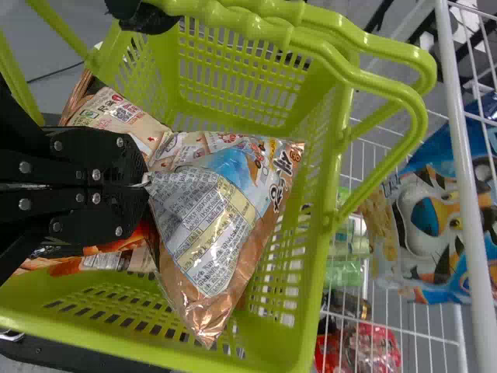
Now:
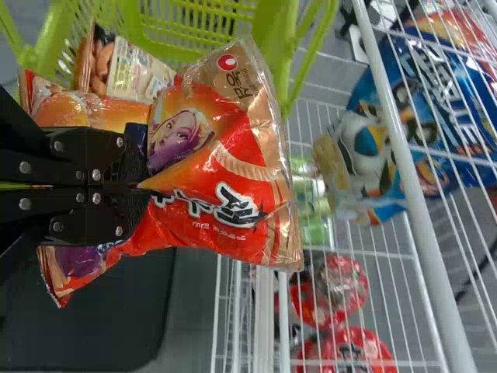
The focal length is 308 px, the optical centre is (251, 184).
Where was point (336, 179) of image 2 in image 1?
[384, 246]
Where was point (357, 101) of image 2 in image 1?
[424, 162]
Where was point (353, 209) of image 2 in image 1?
[398, 282]
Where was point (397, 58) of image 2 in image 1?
[484, 130]
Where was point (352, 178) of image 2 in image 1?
[404, 252]
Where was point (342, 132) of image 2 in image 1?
[399, 195]
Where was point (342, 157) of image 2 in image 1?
[395, 224]
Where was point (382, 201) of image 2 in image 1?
[434, 288]
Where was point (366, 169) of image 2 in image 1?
[421, 247]
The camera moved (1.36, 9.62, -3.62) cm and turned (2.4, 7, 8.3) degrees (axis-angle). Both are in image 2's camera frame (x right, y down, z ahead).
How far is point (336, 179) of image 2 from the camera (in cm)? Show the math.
In image 1: (384, 246)
Lens distortion: small
With the camera's turn undone = (384, 246) rotated by (-2.4, -7, -8.3) degrees = (350, 240)
Parallax in y = 240 - 179 = 61 px
Pixels from centre = 240 - 184 = 56 px
Depth = (focal length * move down - pixels from centre * move ahead) / parallax = (308 * 9.62 - 56 * (-3.62)) / 61 = (2962.96 - (-202.72)) / 61 = 3165.68 / 61 = 51.9 cm
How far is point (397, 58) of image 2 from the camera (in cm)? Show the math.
In image 1: (484, 130)
Lens distortion: small
With the camera's turn undone = (484, 130) rotated by (-2.4, -7, -8.3) degrees = (420, 119)
Parallax in y = 119 - 58 = 61 px
Pixels from centre = 119 - 184 = -65 px
Depth = (focal length * move down - pixels from centre * move ahead) / parallax = (308 * 9.62 - (-65) * (-3.62)) / 61 = (2962.96 - 235.3) / 61 = 2727.66 / 61 = 44.7 cm
